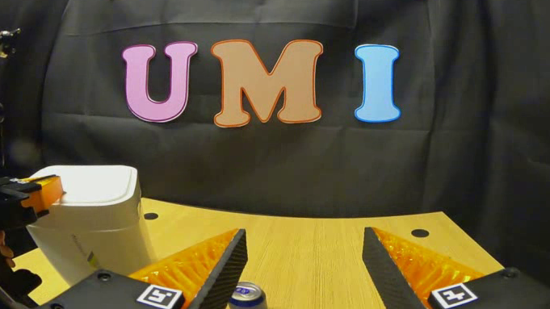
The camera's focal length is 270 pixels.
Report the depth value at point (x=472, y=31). 793 mm
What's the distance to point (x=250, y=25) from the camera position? 803 mm
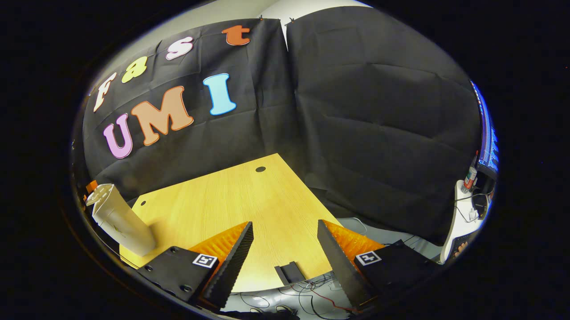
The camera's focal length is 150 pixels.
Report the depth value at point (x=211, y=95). 704 mm
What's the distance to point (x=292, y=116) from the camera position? 1008 mm
